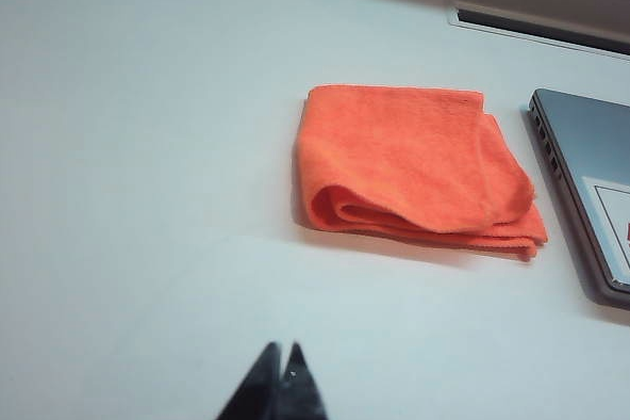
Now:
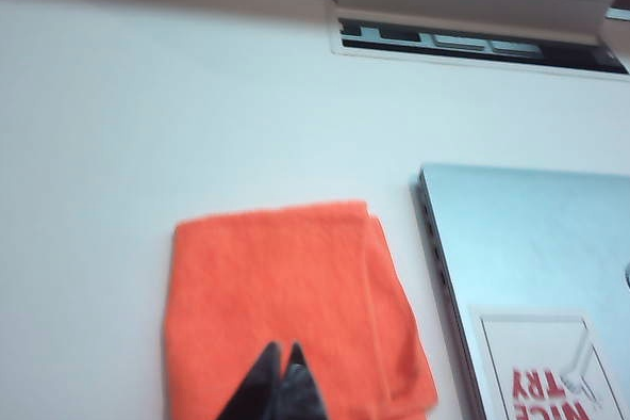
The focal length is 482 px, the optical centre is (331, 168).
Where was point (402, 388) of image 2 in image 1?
[512, 220]
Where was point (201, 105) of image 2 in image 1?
[334, 35]
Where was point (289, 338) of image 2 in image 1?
[406, 168]
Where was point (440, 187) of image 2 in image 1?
[553, 105]
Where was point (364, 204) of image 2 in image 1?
[481, 95]
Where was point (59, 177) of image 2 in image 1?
[218, 54]
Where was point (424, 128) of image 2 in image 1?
[535, 79]
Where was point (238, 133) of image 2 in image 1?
[364, 56]
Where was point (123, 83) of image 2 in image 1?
[272, 15]
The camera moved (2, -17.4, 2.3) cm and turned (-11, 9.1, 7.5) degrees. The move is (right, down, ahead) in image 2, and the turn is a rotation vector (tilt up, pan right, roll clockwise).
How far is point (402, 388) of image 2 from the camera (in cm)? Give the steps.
Same point in image 1: (512, 220)
Lens distortion: small
Corrected for the turn = (512, 220) rotated by (11, -9.1, -7.5) degrees = (428, 109)
Parallax in y = 109 - 388 = -279 px
Pixels from centre = 109 - 168 = -59 px
Depth = (focal length * move down - pixels from centre * move ahead) / parallax = (482 * (-17.4) - (-59) * 2.3) / (-279) = (-8386.8 - (-135.7)) / (-279) = -8251.1 / (-279) = 29.6 cm
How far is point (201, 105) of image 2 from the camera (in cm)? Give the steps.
Same point in image 1: (334, 35)
Lens distortion: small
Corrected for the turn = (334, 35) rotated by (11, -9.1, -7.5) degrees = (228, -68)
Parallax in y = -68 - 105 = -173 px
Pixels from centre = -68 - 168 = -236 px
Depth = (focal length * move down - pixels from centre * move ahead) / parallax = (482 * (-17.4) - (-236) * 2.3) / (-173) = (-8386.8 - (-542.8)) / (-173) = -7844 / (-173) = 45.3 cm
